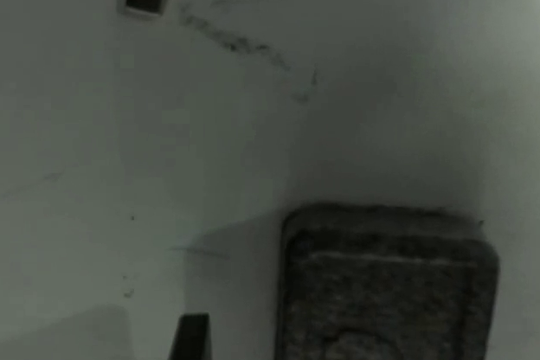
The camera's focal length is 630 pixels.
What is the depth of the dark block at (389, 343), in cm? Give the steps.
Physical size ~ 5.2 cm
Opposite edges: (276, 337), (486, 349)
Size in pixels = sqrt((486 - 276)**2 + (349 - 337)**2) = 210 px
Distance = focal length * physical size / size in pixels = 630 * 5.2 / 210 = 15.6 cm
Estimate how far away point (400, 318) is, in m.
0.157
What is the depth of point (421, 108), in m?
0.164
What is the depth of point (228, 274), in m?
0.180
